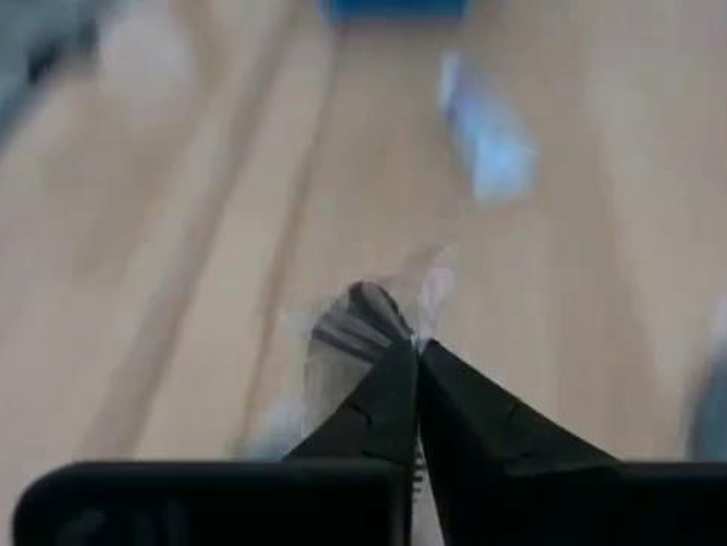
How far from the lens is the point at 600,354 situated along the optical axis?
23.4cm

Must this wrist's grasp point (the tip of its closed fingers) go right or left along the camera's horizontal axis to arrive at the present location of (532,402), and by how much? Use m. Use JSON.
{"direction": "right", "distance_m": 0.066}

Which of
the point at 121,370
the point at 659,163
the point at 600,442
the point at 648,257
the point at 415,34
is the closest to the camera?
the point at 600,442

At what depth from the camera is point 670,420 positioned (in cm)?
21.5

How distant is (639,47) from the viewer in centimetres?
37.0

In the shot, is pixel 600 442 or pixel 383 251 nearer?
pixel 600 442

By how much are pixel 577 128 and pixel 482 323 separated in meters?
0.164

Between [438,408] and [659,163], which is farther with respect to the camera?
[659,163]

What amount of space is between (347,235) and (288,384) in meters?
0.092

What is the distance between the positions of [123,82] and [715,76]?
17.05 inches

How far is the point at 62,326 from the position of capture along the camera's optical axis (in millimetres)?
257

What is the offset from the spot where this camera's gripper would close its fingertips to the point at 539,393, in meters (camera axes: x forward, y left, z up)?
(0.116, -0.070, -0.036)

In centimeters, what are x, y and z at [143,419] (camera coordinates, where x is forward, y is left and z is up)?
(22.7, 10.2, -6.7)

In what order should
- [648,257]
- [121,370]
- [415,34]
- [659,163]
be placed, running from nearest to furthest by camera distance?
[121,370] → [648,257] → [659,163] → [415,34]

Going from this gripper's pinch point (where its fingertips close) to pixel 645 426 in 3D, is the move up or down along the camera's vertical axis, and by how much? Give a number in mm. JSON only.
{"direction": "down", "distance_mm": 48}

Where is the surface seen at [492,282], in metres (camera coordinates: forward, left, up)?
(0.260, -0.068, -0.005)

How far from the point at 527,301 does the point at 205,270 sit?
173mm

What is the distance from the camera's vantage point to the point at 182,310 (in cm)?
25.9

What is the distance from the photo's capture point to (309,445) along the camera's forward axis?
0.063m

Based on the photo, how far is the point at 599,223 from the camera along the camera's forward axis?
27.8 cm

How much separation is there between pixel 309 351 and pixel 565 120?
0.229 metres

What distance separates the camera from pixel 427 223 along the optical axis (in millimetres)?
284

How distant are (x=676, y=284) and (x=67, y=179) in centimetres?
36.6

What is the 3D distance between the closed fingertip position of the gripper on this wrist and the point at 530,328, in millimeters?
153

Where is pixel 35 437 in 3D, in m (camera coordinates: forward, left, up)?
(0.224, 0.150, -0.075)

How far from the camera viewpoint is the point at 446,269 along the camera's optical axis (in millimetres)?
266

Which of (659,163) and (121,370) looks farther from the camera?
(659,163)
